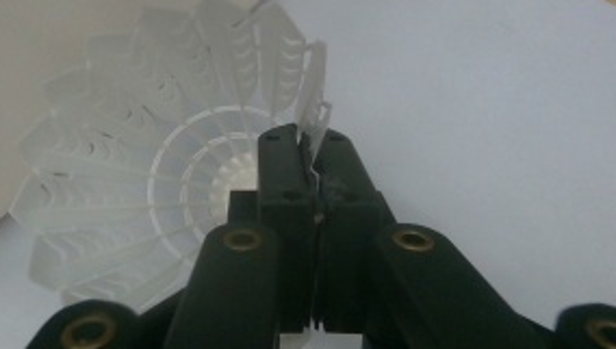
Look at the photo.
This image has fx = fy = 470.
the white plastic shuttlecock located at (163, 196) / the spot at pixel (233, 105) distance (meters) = 0.038
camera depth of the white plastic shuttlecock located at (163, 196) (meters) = 0.148
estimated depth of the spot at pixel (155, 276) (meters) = 0.146
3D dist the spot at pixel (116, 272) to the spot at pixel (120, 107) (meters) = 0.050
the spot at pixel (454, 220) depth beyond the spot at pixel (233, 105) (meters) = 0.049
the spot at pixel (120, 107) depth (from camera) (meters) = 0.138
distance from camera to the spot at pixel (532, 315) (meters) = 0.192
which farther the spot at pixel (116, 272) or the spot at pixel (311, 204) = spot at pixel (116, 272)
